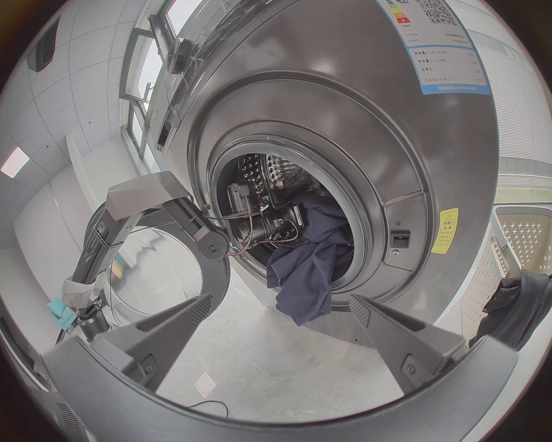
Work out how far point (241, 119) is from the camera's viewpoint. Round it. Tell me briefly.
It's roughly 16 centimeters from the lens.

Give me the direct distance from point (235, 321) to point (383, 146). Round it. Tell me briefly.
Around 82 centimeters.

In this picture, how far from the camera is point (160, 231)? Round it. Tell me briefly.
Point (160, 231) sits about 31 centimeters away.

How long would a straight line from point (241, 119) to point (243, 127) be? Round it. Tell me briefly.
About 1 centimeter apart.

